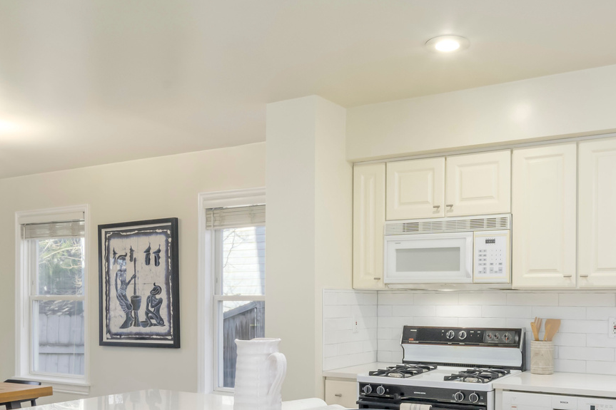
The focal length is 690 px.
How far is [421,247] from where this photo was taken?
3.90 m

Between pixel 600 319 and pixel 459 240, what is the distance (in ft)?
2.94

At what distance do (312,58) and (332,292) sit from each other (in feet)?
4.33

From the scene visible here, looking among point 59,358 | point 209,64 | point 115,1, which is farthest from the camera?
point 59,358

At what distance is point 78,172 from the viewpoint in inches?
253

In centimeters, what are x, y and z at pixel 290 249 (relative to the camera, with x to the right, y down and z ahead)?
(-9, 27, 397)

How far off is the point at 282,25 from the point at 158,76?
103cm

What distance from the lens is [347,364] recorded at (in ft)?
13.2

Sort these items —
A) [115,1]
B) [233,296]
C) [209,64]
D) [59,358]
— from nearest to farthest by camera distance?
[115,1], [209,64], [233,296], [59,358]

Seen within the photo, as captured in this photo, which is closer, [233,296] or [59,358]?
[233,296]

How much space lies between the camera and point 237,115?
4.54 meters

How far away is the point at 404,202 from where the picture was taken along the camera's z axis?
13.2ft

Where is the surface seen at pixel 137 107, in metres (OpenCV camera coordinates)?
(-1.02, -0.57, 4.43)

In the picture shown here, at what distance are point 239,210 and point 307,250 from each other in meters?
1.66

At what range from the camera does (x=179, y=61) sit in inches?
141

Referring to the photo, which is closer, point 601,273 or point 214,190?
point 601,273

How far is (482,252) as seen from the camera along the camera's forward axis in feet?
12.1

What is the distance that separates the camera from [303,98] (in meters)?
4.03

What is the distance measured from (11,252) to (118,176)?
58.9 inches

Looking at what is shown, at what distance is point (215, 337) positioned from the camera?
5.50 m

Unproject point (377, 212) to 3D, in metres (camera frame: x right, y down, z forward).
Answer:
(0.43, 0.06, 4.12)

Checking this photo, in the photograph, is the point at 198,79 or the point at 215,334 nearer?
the point at 198,79

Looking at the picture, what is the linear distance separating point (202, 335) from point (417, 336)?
200 cm
